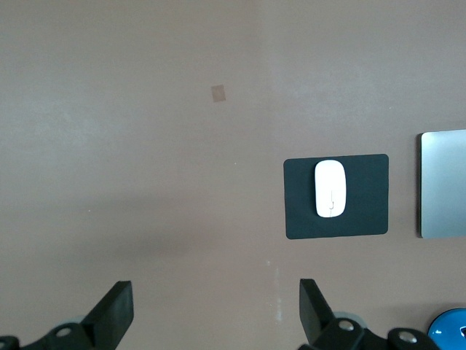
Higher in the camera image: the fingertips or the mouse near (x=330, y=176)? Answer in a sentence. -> In the camera image, the mouse near (x=330, y=176) appears higher than the fingertips.
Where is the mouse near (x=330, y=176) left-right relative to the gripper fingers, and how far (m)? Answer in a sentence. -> Compared with the fingertips, the mouse near (x=330, y=176) sits off to the side by 0.194 m to the right.
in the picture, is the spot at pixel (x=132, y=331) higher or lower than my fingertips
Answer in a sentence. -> In the picture, the spot at pixel (x=132, y=331) appears lower than the fingertips.
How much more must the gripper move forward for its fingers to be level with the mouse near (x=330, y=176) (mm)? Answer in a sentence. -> Along where the gripper points, the separation between its tips and the mouse near (x=330, y=176) is 385 mm.
